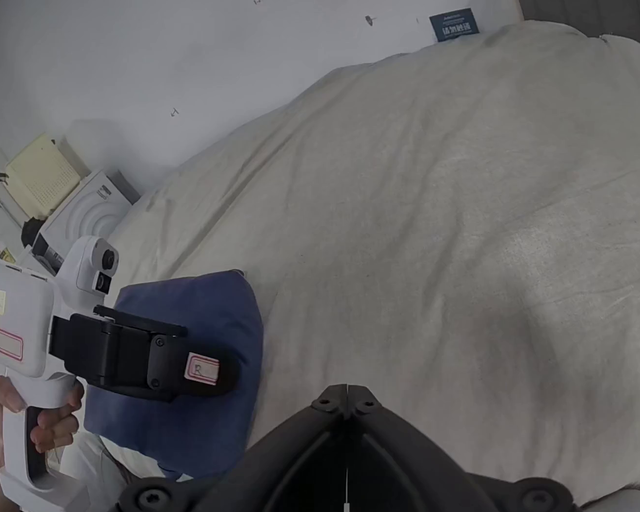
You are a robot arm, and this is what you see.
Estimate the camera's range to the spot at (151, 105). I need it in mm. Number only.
1131
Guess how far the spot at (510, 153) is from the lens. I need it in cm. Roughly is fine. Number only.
21
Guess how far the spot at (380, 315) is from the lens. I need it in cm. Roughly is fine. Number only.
18
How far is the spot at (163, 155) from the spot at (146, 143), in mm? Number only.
134
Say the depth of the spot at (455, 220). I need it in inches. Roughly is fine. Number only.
8
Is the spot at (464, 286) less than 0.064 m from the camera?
No.
